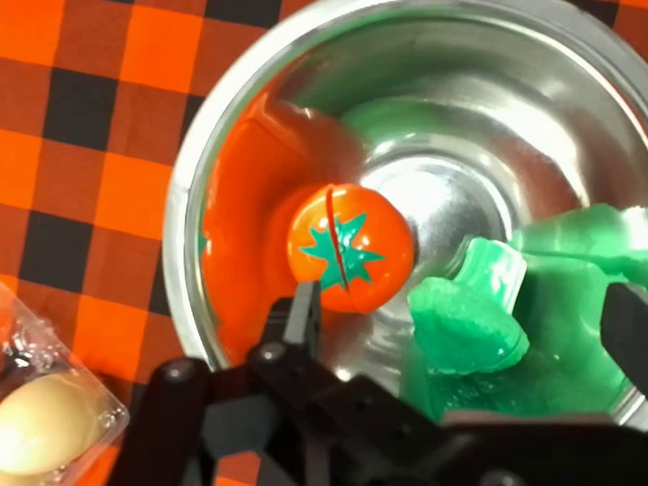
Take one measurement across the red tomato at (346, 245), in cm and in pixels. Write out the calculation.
Physical size: about 6.0 cm
Endpoints: (303, 202), (394, 293)
Size in the image = sqrt((394 - 303)^2 + (293 - 202)^2) = 129 px
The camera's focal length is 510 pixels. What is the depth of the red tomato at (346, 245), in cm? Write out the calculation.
Distance from the camera = focal length * physical size / size in the image = 510 * 6.0 / 129 = 23.7 cm
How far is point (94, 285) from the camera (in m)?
0.290
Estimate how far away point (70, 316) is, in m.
0.294
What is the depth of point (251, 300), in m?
0.234
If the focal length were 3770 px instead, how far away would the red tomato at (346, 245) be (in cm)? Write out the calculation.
Distance from the camera = focal length * physical size / size in the image = 3770 * 6.0 / 129 = 175.3 cm
